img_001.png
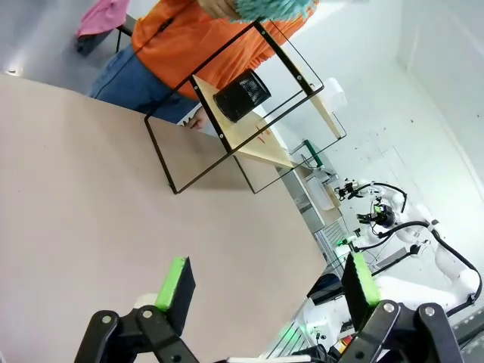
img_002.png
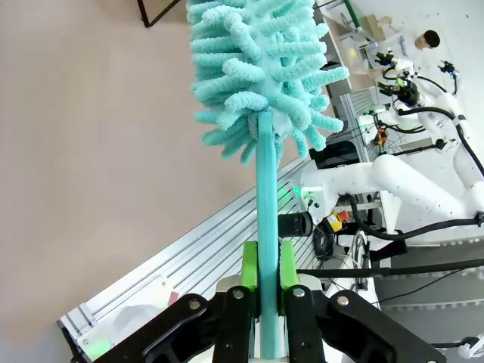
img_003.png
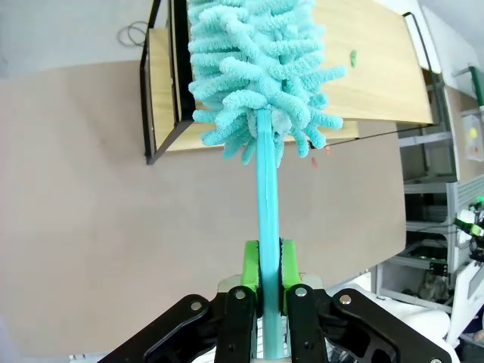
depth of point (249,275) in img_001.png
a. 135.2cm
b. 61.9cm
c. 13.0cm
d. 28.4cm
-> b
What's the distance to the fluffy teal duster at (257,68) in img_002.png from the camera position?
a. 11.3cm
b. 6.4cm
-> a
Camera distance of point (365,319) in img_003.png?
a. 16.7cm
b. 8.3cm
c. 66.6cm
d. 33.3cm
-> b
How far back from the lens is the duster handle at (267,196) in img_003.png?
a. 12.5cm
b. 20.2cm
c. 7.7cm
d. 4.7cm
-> a
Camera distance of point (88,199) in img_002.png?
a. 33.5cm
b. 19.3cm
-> a
